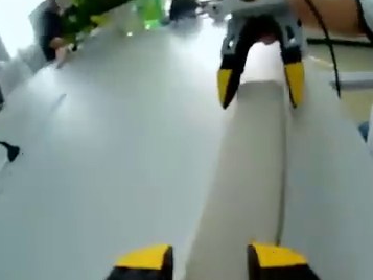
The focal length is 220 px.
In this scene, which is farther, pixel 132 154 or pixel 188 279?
pixel 132 154

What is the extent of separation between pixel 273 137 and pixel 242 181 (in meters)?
0.06

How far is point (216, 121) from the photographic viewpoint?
0.26 m

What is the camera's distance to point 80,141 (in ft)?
1.05

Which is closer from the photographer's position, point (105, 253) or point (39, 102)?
point (105, 253)

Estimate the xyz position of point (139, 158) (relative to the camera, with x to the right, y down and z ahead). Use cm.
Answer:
(-5.6, 2.1, 25.4)

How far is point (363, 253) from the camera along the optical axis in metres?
0.11

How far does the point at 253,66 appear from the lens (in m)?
0.34

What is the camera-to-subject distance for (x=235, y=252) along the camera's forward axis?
128mm

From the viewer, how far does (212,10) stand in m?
0.61

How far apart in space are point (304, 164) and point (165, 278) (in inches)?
6.51

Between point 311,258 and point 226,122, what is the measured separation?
0.18 metres

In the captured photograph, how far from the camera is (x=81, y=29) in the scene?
2.611 feet

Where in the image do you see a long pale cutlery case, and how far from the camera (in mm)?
(239, 199), 160 mm

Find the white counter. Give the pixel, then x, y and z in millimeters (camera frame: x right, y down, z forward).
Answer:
(70,205), at (-142, 76, 229)

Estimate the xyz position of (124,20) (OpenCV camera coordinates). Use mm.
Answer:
(-253, -467, 745)

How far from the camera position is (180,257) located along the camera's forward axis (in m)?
0.16

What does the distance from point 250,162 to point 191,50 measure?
0.36 meters

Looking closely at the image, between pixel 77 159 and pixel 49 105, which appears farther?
pixel 49 105
